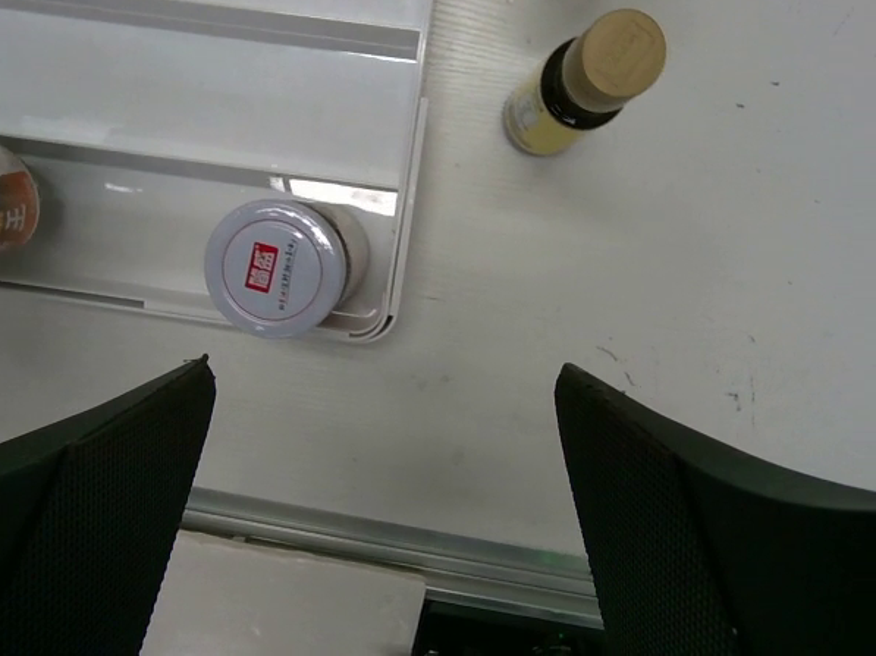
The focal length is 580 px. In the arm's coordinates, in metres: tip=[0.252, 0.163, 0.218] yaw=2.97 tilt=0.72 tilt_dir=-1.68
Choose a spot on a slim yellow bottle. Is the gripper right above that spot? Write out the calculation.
Slim yellow bottle: pixel (590, 81)
Spot straight below the gripper: (416, 283)
Gap right in the picture ≈ 0.062 m
Gap up in the picture ≈ 0.085 m
Picture right, in the arm's axes = (cos(yaw), sin(yaw)) = (cos(2.97), sin(2.97)) = (-0.985, 0.171)
Picture up, in the arm's axes = (-sin(yaw), cos(yaw)) = (-0.171, -0.985)
Move = gap right * picture right + gap up * picture up = 0.062 * (-0.985, 0.171) + 0.085 * (-0.171, -0.985) = (-0.076, -0.073) m
Target = tip + move = (0.252, 0.163) + (-0.076, -0.073) = (0.176, 0.090) m
Distance to move = sqrt((-0.076)^2 + (-0.073)^2) = 0.105 m
Lined up (within 0.02 m)? 0.105 >= 0.02, so no
